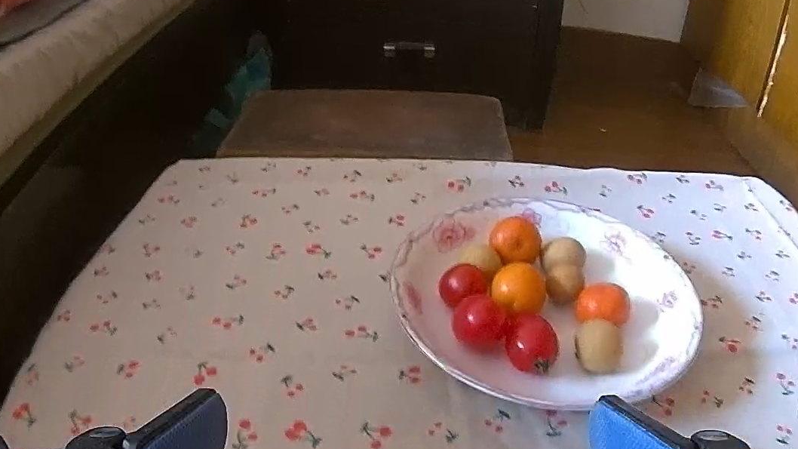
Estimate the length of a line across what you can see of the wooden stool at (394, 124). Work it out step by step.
Physical span ~ 27.7 cm
Endpoints: (235, 122), (506, 126)
Span in the image = sqrt((506 - 235)**2 + (126 - 122)**2) = 271 px
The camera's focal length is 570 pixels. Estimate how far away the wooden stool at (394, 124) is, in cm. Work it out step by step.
Distance = focal length * physical span / span in the image = 570 * 27.7 / 271 = 58.3 cm
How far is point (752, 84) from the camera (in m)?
1.010
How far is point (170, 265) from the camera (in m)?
0.367
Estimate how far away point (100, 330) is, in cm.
31.0
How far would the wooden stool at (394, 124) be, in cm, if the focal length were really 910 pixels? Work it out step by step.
Distance = focal length * physical span / span in the image = 910 * 27.7 / 271 = 93.0 cm
